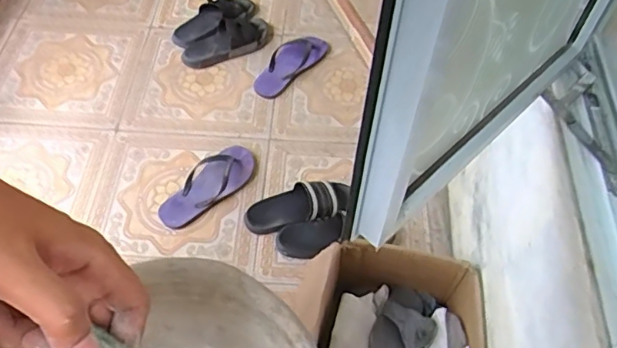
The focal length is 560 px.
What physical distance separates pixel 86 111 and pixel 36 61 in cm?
31.4

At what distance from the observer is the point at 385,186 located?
0.56 m

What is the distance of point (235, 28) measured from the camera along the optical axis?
168.3cm

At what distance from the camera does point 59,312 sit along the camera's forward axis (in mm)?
252

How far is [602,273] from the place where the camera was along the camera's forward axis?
0.60 m

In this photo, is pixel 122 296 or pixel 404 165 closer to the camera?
pixel 122 296

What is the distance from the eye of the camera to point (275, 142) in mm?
1485

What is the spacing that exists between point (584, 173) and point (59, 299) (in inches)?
23.93

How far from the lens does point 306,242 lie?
1.29 metres

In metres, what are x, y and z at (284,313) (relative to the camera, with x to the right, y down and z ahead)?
(-0.022, 0.127, 0.506)

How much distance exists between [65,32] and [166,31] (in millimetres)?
322

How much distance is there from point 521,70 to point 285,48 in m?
1.12

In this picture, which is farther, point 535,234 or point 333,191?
point 333,191

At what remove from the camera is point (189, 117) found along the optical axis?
1554 millimetres

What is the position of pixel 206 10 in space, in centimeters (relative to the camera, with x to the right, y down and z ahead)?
(-33.0, -52.9, 180.1)

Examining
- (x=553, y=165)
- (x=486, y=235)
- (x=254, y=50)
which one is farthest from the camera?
(x=254, y=50)

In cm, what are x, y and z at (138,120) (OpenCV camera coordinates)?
(-46.1, -14.5, 151.4)

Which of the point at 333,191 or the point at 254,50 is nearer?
the point at 333,191

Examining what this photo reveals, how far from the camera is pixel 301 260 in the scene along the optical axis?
4.171 feet

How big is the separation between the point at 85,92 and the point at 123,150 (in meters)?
0.26

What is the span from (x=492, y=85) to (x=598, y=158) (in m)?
0.20

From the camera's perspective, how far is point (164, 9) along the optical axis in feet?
6.10

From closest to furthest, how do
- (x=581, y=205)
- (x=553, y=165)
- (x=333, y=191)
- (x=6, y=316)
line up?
(x=6, y=316), (x=581, y=205), (x=553, y=165), (x=333, y=191)
